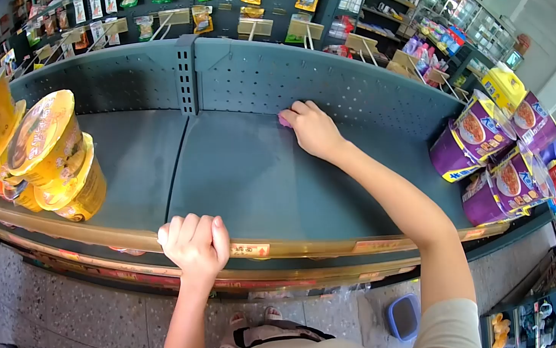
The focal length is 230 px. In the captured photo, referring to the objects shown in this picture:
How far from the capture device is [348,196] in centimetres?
39.4

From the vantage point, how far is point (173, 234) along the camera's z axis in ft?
0.885

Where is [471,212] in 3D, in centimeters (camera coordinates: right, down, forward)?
(46.3, 8.5, 41.3)

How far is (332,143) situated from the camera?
1.239 feet

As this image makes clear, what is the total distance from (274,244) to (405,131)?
42.2cm

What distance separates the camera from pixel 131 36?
4.431 ft

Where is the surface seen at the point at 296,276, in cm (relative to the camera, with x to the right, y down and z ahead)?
(5.9, 35.1, 74.6)

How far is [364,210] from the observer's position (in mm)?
386

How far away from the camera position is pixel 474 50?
125.9cm

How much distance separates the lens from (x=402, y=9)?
2701mm

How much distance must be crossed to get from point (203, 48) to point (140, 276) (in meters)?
0.753

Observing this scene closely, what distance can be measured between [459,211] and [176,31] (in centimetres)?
219.0

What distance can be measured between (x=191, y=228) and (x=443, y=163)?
0.544 m

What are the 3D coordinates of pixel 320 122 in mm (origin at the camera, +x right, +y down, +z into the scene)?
(70, -87, 387)

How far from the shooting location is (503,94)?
0.502 metres

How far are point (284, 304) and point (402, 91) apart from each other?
4.414 feet

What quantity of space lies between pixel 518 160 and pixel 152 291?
1.743 m

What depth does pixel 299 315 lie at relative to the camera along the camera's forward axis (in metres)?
1.285
